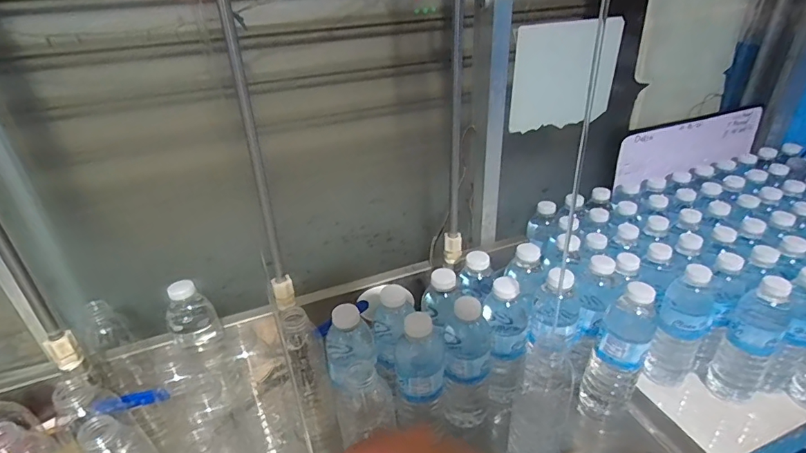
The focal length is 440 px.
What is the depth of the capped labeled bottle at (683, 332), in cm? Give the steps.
Edges: (705, 265), (656, 384)
True size ~ 19.2 cm
Apparent size = sqrt((705 - 656)**2 + (384 - 265)**2) = 129 px
Distance = focal length * true size / apparent size = 440 * 19.2 / 129 = 65.5 cm
